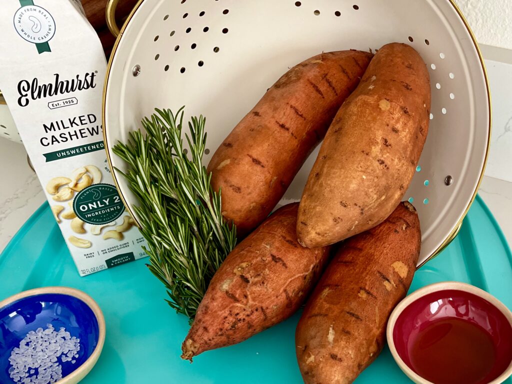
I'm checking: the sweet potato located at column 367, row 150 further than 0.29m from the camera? Yes.
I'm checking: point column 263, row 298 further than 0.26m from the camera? Yes.
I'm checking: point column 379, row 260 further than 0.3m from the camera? Yes.
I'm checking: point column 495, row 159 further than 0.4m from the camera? Yes.
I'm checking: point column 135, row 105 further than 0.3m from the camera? Yes.
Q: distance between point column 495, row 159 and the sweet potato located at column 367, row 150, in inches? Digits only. 10.6
